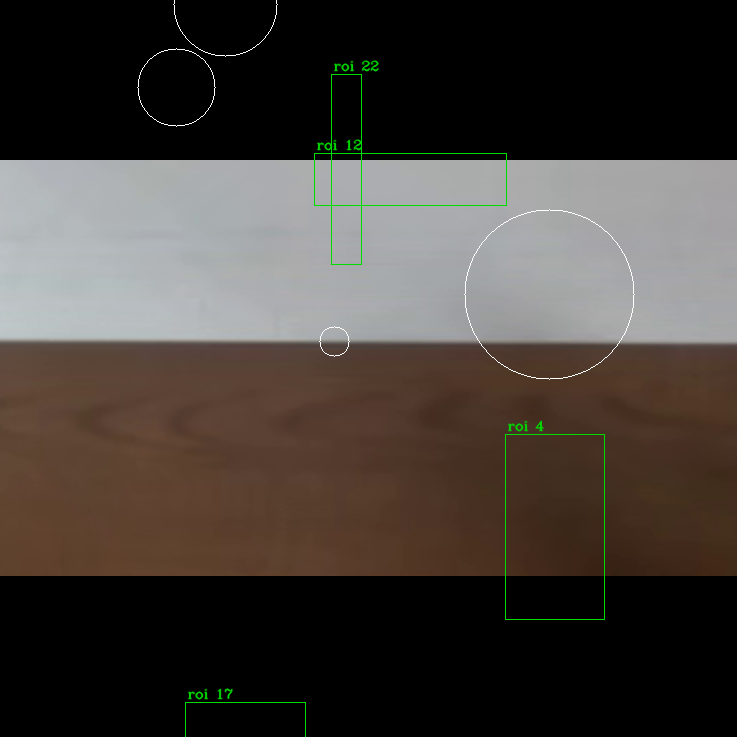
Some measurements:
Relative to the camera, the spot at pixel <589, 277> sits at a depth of 0.814m.
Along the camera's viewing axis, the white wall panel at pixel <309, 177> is 0.747m out.
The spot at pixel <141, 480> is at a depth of 0.791m.
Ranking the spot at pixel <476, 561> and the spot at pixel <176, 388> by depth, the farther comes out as the spot at pixel <176, 388>.
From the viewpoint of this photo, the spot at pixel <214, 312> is 0.871m away.
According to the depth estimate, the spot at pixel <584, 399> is 0.832m from the camera.
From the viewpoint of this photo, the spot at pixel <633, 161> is 0.720m away.
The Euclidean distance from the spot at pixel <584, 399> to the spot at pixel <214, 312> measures 0.366m.
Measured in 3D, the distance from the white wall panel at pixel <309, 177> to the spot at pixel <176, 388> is 0.260m.
